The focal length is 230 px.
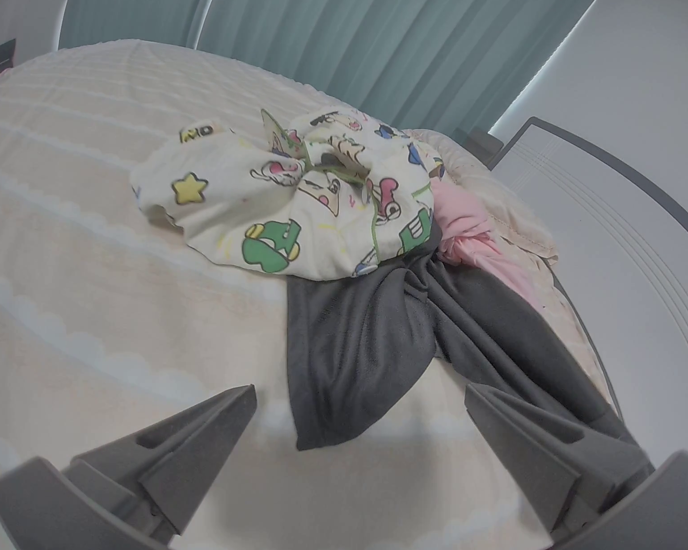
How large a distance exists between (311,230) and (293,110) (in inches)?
18.12

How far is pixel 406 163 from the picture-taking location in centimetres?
16.8

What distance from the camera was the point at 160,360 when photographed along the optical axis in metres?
0.096

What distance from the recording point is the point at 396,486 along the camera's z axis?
0.331 ft

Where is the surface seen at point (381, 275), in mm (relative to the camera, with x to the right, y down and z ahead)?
(28, 0, 170)

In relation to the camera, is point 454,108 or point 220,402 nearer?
point 220,402

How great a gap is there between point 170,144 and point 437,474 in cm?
28.3

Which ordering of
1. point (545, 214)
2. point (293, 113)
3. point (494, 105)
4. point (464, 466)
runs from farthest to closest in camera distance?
point (494, 105), point (545, 214), point (293, 113), point (464, 466)

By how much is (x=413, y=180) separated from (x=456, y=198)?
0.290 ft

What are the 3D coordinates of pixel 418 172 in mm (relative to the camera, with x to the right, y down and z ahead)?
(58, -82, 170)

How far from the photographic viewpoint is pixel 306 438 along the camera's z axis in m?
0.099

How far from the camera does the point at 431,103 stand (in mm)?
1101

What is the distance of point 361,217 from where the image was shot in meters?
0.160

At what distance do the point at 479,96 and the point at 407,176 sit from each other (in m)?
1.495

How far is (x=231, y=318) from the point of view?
0.422 ft

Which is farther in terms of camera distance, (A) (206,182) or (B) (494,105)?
(B) (494,105)

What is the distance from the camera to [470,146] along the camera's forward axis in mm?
1100

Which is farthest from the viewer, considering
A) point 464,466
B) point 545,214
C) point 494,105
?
point 494,105

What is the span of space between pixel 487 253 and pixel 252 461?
25.4 cm

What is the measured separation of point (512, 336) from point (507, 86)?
5.260 feet

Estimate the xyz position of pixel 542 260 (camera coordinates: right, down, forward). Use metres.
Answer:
(0.637, -0.048, 0.595)

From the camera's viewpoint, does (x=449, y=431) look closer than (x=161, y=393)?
No

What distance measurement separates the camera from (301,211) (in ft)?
0.508
